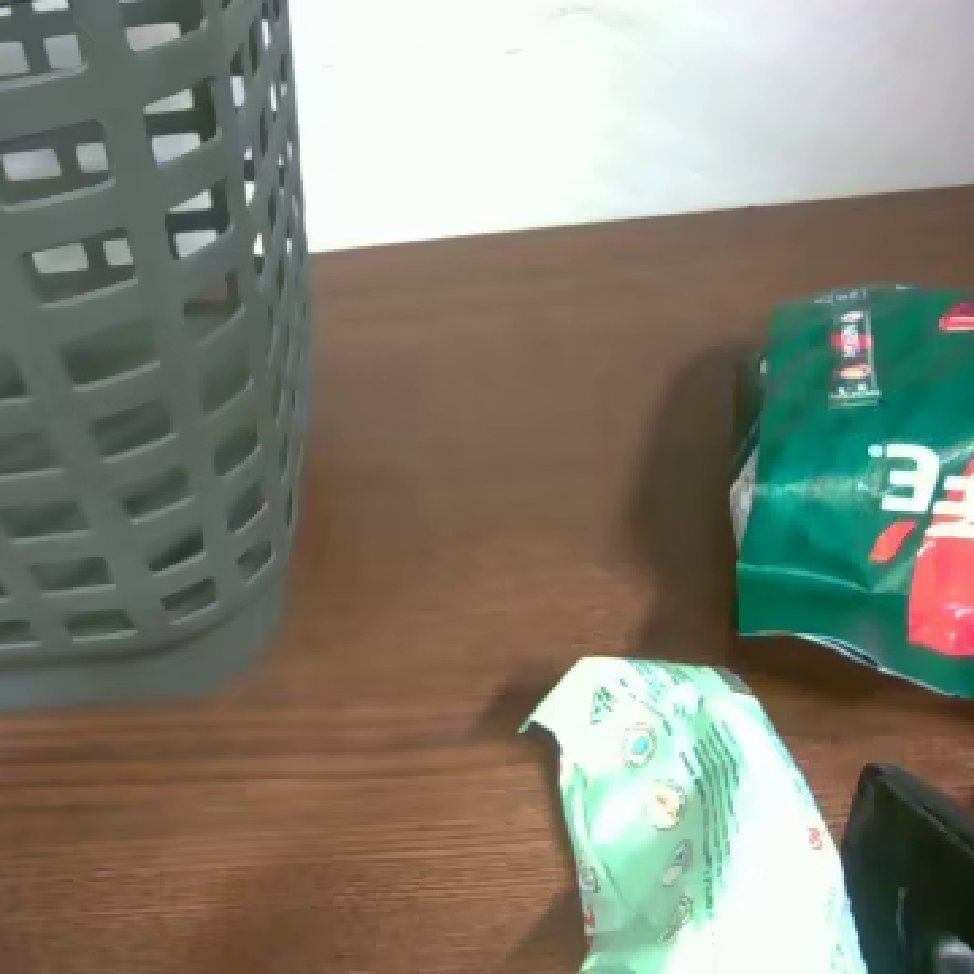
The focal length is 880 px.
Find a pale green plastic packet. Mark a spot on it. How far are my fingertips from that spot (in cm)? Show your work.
Where the fingertips would meet: at (409, 806), depth ≈ 9.5 cm
Pale green plastic packet: at (710, 880), depth ≈ 19.9 cm
Ahead = object depth - fingertip depth = 19.9 - 9.5 = 10.4 cm
Right of the fingertips ≈ 6.8 cm
Down from the fingertips ≈ 5.5 cm
Straight-line distance = sqrt(ahead^2 + right^2 + down^2) = sqrt(10.4^2 + 6.8^2 + 5.5^2) = 13.6 cm
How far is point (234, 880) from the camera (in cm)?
25.5
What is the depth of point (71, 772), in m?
0.29
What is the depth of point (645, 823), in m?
0.23
